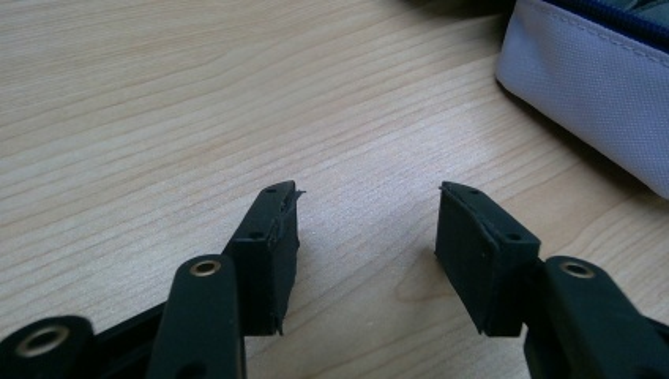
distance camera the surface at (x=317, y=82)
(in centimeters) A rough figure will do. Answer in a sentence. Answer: The camera sees the surface at (x=317, y=82) at a depth of 15 centimeters.
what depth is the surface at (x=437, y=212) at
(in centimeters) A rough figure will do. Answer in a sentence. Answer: The surface at (x=437, y=212) appears at a camera distance of 12 centimeters.
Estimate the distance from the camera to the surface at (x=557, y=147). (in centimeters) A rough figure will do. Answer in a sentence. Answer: The z-distance from the camera to the surface at (x=557, y=147) is 14 centimeters.
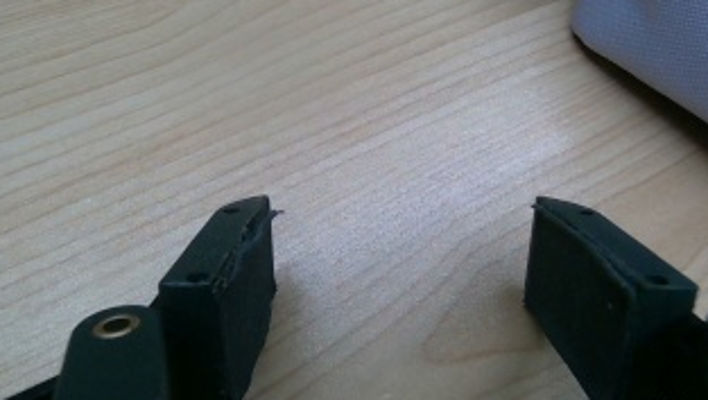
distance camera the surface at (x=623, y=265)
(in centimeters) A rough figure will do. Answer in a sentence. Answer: The camera sees the surface at (x=623, y=265) at a depth of 7 centimeters.
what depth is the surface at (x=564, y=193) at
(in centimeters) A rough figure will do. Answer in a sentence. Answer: The surface at (x=564, y=193) appears at a camera distance of 12 centimeters.
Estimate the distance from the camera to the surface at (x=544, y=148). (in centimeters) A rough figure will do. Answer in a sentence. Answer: The z-distance from the camera to the surface at (x=544, y=148) is 13 centimeters.
